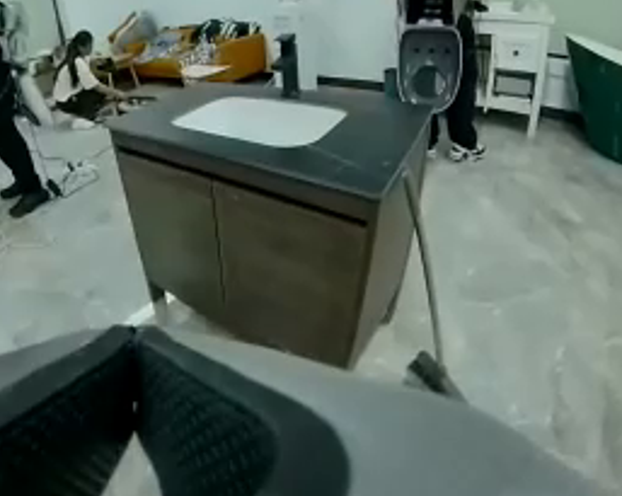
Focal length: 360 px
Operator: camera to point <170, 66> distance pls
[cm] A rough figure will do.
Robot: 353 cm.
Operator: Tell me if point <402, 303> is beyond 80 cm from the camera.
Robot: Yes.
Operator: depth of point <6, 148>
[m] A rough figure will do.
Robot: 1.54 m.
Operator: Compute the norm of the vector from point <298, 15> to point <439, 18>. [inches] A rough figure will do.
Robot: 64 in.
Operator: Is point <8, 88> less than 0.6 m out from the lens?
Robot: No.
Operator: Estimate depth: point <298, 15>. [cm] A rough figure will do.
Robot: 293 cm.
